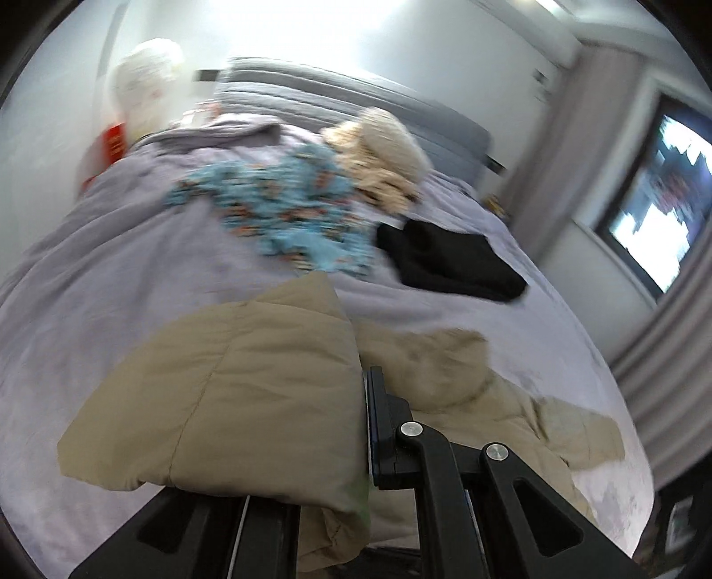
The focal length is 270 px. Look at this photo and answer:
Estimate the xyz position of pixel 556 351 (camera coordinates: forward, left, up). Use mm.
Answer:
(628, -566, -137)

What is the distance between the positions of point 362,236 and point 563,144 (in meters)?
1.75

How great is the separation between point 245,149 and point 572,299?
192.1 centimetres

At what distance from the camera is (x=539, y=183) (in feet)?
4.86

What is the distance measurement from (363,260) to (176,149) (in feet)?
2.70

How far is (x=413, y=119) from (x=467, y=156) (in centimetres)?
43.9

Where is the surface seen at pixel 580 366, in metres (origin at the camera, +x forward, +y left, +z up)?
(0.619, -0.682, -0.193)

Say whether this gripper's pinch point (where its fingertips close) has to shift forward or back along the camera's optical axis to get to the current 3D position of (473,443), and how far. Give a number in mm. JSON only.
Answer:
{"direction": "forward", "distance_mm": 208}

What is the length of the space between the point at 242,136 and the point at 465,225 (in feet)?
3.38

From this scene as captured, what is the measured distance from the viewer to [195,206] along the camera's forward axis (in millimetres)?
511

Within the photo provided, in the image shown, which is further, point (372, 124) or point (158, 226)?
point (372, 124)

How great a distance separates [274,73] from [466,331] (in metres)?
1.49

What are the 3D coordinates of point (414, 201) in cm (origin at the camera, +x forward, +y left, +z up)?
(101.3, -22.2, 39.7)

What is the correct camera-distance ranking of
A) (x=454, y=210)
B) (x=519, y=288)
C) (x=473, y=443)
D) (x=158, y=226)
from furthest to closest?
(x=454, y=210) > (x=519, y=288) > (x=158, y=226) > (x=473, y=443)

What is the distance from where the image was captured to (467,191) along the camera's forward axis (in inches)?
55.02

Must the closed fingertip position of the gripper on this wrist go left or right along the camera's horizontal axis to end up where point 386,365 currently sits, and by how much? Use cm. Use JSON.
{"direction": "right", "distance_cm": 3.8}

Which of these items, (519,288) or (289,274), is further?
(519,288)

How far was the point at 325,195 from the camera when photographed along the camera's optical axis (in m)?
0.69

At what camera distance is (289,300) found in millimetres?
127

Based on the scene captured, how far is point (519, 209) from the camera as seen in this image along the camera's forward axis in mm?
1678

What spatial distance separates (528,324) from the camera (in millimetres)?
676

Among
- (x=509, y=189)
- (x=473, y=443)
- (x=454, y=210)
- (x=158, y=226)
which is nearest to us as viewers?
(x=473, y=443)

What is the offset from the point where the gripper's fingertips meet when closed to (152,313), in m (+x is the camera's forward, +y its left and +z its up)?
(0.186, 0.295, 0.019)

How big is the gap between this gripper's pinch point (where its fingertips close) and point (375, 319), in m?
0.34

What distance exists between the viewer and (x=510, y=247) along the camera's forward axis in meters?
1.15

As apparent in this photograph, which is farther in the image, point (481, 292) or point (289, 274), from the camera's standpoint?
point (481, 292)

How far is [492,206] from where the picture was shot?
72.52 inches
